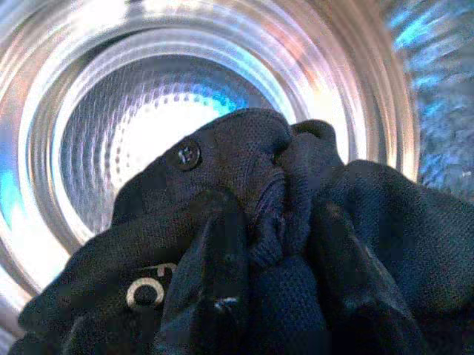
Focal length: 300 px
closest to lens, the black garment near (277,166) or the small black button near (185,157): black garment
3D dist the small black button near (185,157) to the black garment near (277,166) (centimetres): 3.8
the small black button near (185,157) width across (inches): 0.5
